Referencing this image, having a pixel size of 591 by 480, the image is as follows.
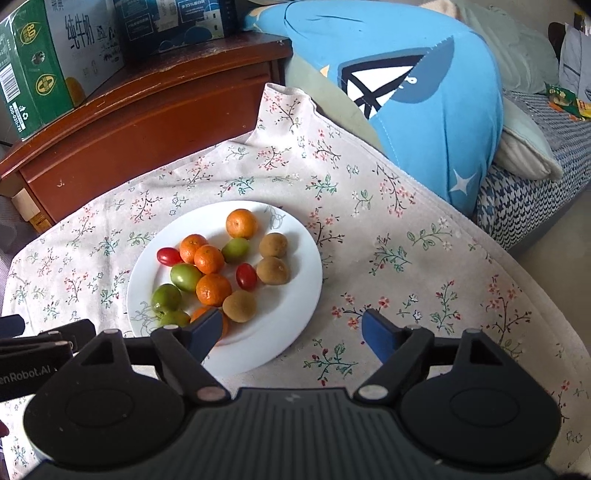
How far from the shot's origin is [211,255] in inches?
9.89

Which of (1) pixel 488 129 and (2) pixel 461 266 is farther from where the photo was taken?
(2) pixel 461 266

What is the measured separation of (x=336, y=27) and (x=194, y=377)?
30.5cm

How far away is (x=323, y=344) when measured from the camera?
0.742 feet

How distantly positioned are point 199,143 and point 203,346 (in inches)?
14.76

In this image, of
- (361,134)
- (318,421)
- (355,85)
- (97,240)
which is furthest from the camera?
(97,240)

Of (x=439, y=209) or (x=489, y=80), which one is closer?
(x=489, y=80)

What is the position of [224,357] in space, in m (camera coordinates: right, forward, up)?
(-0.056, 0.213, -0.091)

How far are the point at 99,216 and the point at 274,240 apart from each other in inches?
11.58

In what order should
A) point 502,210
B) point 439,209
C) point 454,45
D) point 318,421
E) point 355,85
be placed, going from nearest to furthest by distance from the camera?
point 318,421 → point 454,45 → point 439,209 → point 355,85 → point 502,210

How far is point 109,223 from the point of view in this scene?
0.34m

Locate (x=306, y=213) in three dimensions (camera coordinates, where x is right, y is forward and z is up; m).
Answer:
(0.017, 0.326, 0.042)

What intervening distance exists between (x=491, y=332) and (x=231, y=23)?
65.2 cm

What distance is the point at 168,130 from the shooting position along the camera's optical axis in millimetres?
355

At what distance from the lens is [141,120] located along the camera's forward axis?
1.057 feet

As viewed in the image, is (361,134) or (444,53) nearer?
(444,53)

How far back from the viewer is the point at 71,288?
28.0 centimetres

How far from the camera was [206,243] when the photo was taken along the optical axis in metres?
0.28

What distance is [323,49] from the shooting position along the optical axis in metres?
0.25

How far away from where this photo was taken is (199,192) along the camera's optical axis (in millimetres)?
354

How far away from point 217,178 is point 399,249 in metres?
0.27

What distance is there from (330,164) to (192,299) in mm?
226

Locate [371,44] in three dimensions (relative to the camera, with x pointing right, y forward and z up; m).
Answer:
(0.070, 0.185, 0.179)
